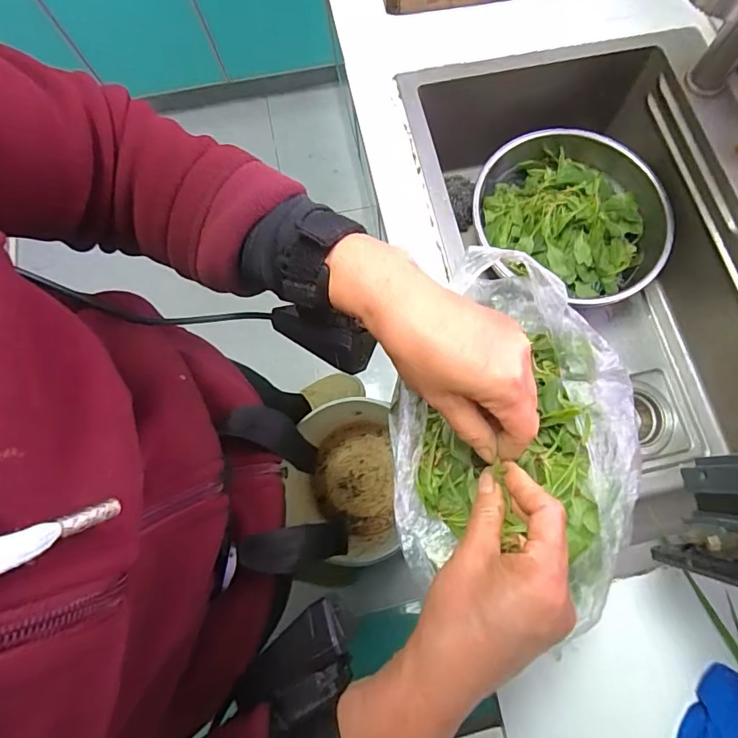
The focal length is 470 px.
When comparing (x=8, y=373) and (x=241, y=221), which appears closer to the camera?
(x=8, y=373)

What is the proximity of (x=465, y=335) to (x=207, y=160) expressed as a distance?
17.5 centimetres

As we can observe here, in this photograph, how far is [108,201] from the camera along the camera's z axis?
0.28 meters

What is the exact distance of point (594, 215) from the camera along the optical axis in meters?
0.62

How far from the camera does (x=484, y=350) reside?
245 mm

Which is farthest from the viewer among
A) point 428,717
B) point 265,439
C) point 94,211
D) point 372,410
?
point 372,410

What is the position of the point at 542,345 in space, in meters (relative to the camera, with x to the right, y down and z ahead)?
(0.176, -0.026, 0.451)

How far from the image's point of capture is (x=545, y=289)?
1.251 feet

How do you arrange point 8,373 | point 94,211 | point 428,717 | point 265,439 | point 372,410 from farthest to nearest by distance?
point 372,410, point 265,439, point 94,211, point 428,717, point 8,373

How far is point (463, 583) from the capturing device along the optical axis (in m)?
0.26

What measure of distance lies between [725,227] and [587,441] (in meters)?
0.45

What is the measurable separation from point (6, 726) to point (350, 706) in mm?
162

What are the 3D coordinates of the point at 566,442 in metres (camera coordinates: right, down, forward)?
(0.175, 0.061, 0.402)

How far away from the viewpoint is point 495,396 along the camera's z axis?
24.7 cm

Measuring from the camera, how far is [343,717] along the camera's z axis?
0.25 m

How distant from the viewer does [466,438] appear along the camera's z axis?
283 mm

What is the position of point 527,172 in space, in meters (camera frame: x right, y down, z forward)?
(0.263, -0.325, 0.715)

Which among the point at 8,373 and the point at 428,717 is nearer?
the point at 8,373

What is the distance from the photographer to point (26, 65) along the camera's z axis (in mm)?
233

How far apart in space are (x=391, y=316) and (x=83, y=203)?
18.7 centimetres

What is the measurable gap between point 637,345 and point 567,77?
16.83 inches

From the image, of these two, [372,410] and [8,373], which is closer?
[8,373]

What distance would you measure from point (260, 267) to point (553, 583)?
233 mm
